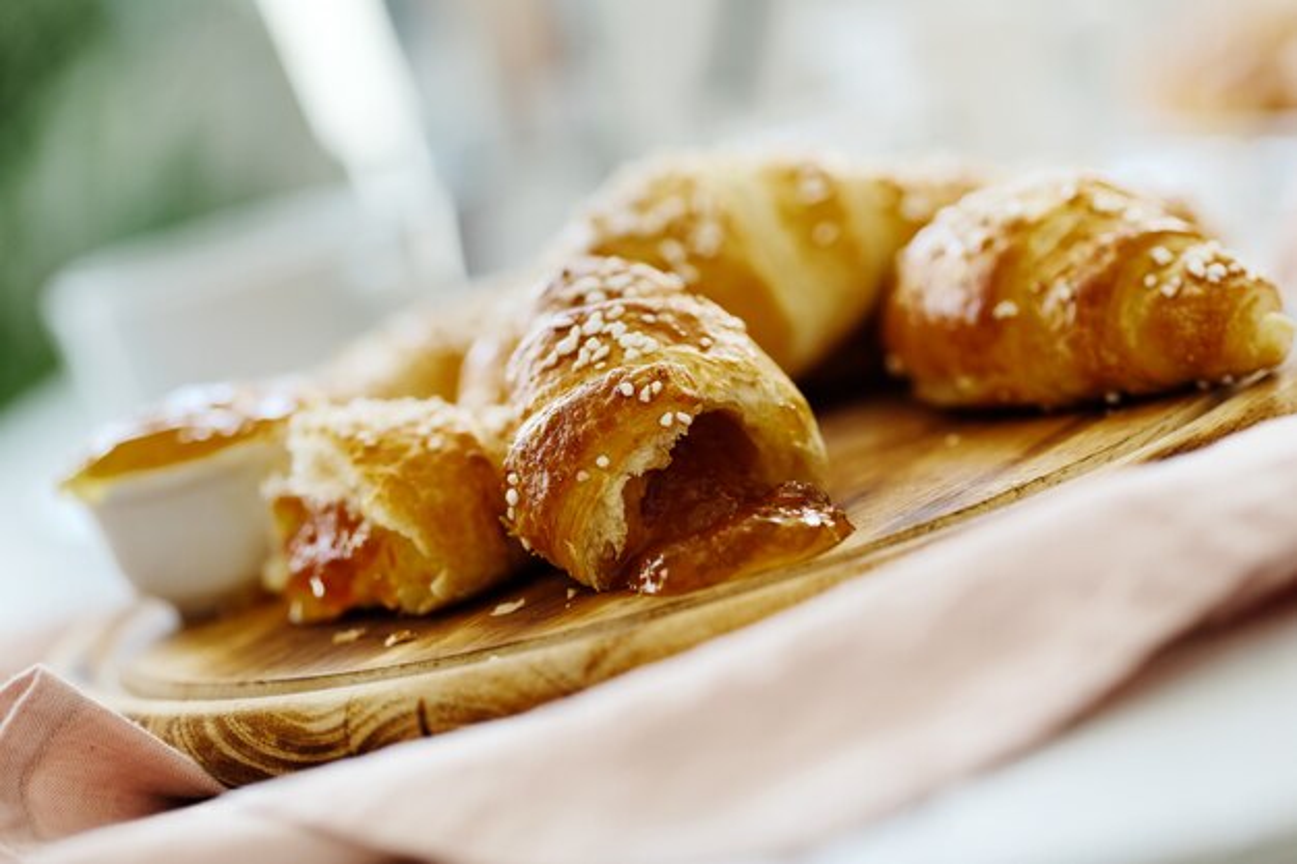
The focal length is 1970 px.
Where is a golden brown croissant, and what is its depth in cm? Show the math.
Location: (751, 245)
Edge pixels: (469, 353), (974, 187)
Size in pixels = sqrt((974 - 469)^2 + (353 - 187)^2) = 532 px
Real size ≈ 12.5 cm
Depth = focal length * real size / size in pixels = 1970 * 12.5 / 532 = 46.3 cm
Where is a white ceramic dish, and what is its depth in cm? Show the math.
Location: (193, 525)
Edge pixels: (119, 564), (282, 458)
Size in pixels = sqrt((282 - 119)^2 + (564 - 458)^2) = 194 px
Real size ≈ 4.4 cm
Depth = focal length * real size / size in pixels = 1970 * 4.4 / 194 = 44.7 cm
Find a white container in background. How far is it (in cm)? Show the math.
Location: (235, 297)
Edge pixels: (61, 342), (454, 239)
Size in pixels = sqrt((454 - 61)^2 + (342 - 239)^2) = 406 px
Real size ≈ 14.1 cm
Depth = focal length * real size / size in pixels = 1970 * 14.1 / 406 = 68.4 cm
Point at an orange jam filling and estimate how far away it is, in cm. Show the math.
Location: (722, 516)
Edge pixels: (632, 529), (829, 502)
Size in pixels = sqrt((829 - 632)^2 + (529 - 502)^2) = 199 px
Real size ≈ 3.7 cm
Depth = focal length * real size / size in pixels = 1970 * 3.7 / 199 = 36.6 cm
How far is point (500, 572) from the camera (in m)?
0.396
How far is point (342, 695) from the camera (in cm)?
36.2
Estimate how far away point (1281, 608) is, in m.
0.322
